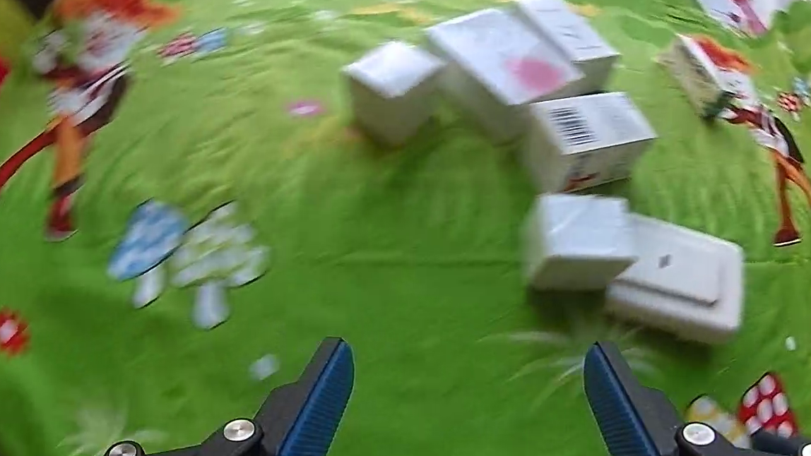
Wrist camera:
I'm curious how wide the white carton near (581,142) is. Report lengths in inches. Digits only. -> 2.1
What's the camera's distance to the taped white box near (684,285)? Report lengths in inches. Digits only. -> 8.3
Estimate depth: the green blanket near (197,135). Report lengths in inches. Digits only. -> 9.3
